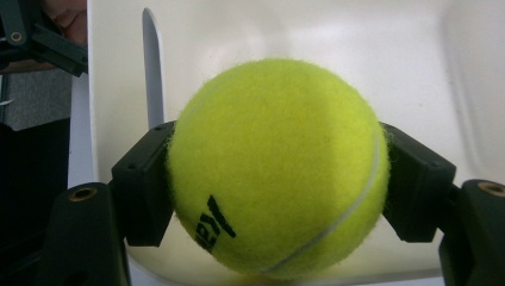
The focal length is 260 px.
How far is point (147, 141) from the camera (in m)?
0.086
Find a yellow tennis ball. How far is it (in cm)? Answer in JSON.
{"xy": [279, 163], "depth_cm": 6.5}
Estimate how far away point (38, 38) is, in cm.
13.6
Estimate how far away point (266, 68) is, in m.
0.074
